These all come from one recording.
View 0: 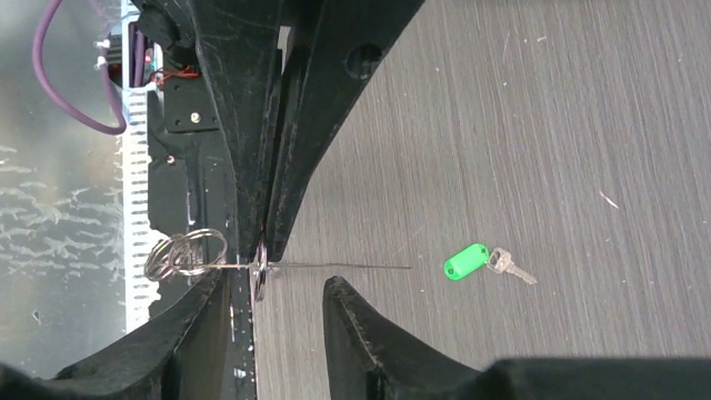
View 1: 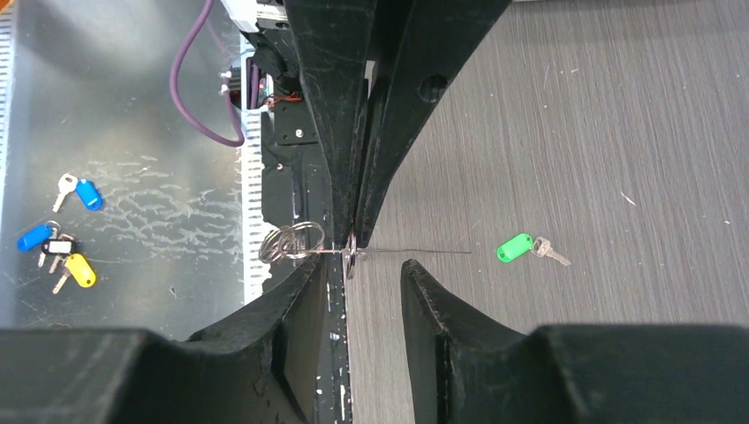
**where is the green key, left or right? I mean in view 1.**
Right

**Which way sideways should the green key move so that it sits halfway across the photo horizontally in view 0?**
Left

